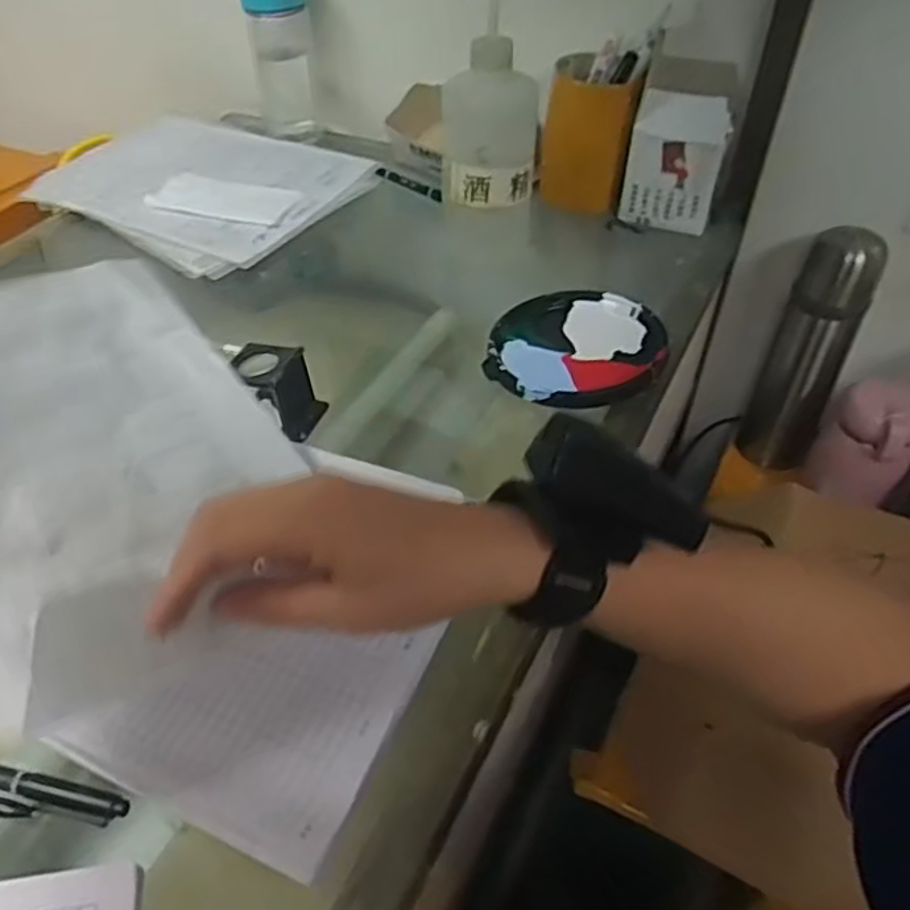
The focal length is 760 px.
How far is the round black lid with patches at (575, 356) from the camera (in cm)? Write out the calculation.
Edges: (486, 349), (667, 349)
Physical span ~ 13.1 cm
Span in pixels = 667 - 486 = 181 px
Depth = focal length * physical span / span in pixels = 760 * 13.1 / 181 = 55.0 cm
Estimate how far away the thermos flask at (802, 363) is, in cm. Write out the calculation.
Edges: (859, 228), (759, 466)
Physical span ~ 24.5 cm
Span in pixels = sqrt((859 - 759)**2 + (466 - 228)**2) = 258 px
Depth = focal length * physical span / span in pixels = 760 * 24.5 / 258 = 72.2 cm
